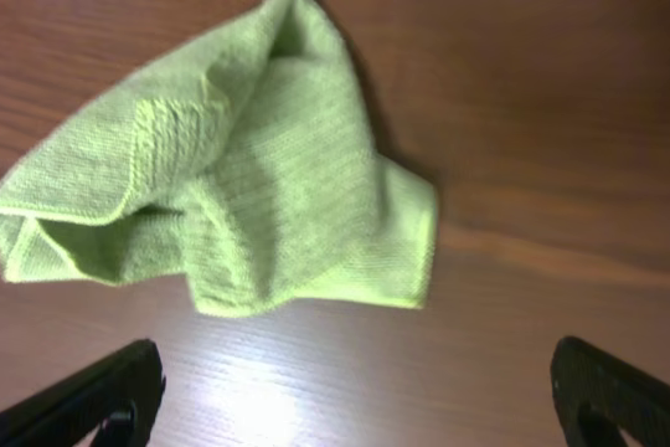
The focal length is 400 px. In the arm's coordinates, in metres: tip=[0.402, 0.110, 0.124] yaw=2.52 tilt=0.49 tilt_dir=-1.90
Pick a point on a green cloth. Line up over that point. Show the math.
Green cloth: at (211, 178)
Where the gripper would land: (385, 296)
Gap right in the image ≈ -0.081 m
Gap up in the image ≈ 0.059 m
Image right, in the arm's axes = (cos(yaw), sin(yaw)) = (cos(2.52), sin(2.52)) = (-0.813, 0.582)
Image up, in the arm's axes = (-sin(yaw), cos(yaw)) = (-0.582, -0.813)
Move = gap right * image right + gap up * image up = -0.081 * (-0.813, 0.582) + 0.059 * (-0.582, -0.813) = (0.032, -0.095) m
New position = tip + move = (0.402, 0.110) + (0.032, -0.095) = (0.434, 0.015) m
Distance to move = sqrt(0.032^2 + (-0.095)^2) = 0.100 m
Already lined up (within 0.02 m)? 0.100 >= 0.02, so no
